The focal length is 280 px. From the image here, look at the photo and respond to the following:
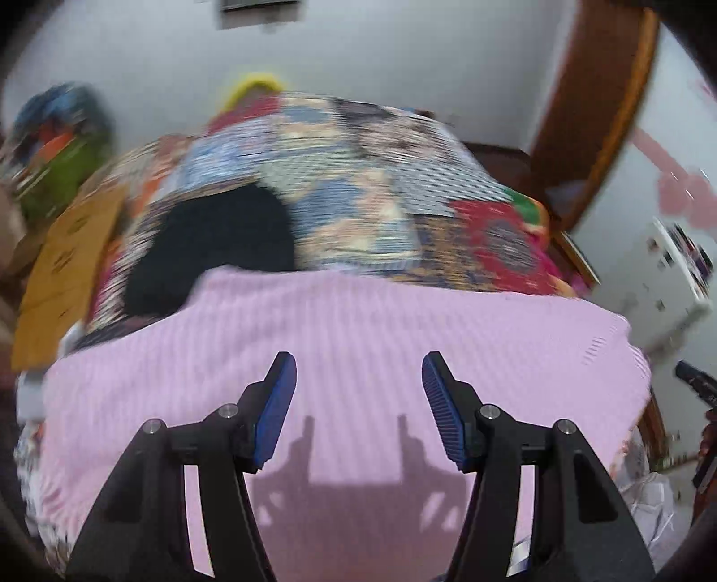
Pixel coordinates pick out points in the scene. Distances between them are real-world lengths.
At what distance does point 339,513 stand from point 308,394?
0.090 m

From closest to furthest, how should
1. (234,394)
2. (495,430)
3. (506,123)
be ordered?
(495,430) < (234,394) < (506,123)

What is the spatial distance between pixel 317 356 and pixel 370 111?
66.4cm

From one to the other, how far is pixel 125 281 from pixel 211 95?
133.4 cm

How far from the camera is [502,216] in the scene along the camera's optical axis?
427 millimetres

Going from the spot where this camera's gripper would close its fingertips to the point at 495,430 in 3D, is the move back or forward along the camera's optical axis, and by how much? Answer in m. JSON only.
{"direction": "back", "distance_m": 0.066}

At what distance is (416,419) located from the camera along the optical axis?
6.93 inches

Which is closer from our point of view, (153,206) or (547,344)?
(547,344)

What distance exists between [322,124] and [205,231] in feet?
1.336

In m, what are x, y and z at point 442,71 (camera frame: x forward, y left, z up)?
(1.241, -0.509, 1.340)

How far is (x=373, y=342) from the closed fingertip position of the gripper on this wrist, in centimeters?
8.8

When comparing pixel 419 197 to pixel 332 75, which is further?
pixel 332 75

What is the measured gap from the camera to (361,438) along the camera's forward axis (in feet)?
0.543

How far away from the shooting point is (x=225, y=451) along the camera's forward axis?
0.186 ft

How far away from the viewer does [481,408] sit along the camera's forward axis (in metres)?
0.074

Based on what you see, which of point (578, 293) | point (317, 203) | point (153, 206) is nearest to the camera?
point (317, 203)

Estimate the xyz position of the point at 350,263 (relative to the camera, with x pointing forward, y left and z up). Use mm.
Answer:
(311, 10, 30)

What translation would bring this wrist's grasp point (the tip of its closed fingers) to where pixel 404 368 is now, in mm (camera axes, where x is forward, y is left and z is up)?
(71, -35, -25)

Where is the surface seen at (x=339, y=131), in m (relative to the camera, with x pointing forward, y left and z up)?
(0.555, 0.045, 0.361)

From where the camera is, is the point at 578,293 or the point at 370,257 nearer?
the point at 370,257

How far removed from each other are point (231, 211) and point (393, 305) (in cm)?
28.0

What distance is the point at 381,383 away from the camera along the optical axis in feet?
0.637

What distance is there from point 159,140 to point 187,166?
1.404 feet

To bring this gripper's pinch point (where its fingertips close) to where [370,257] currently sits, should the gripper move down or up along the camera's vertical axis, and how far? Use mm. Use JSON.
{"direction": "up", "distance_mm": 73}

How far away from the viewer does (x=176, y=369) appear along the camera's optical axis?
191mm

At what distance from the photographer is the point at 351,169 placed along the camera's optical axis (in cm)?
43.2

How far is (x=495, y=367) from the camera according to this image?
0.204 m
